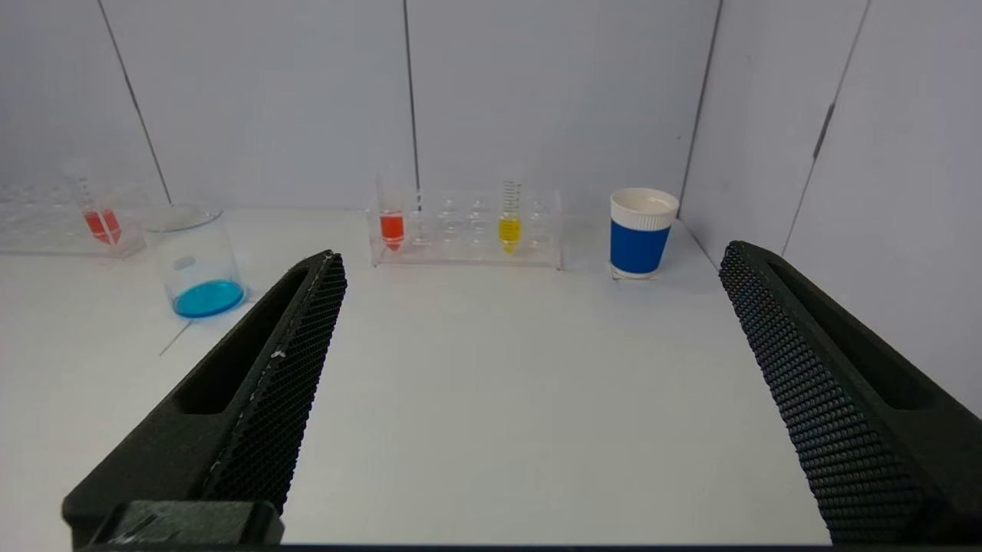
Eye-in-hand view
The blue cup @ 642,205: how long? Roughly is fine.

Around 11 centimeters

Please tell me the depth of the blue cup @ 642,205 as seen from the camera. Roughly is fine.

Around 59 centimeters

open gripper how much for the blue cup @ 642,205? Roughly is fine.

Around 6 centimeters

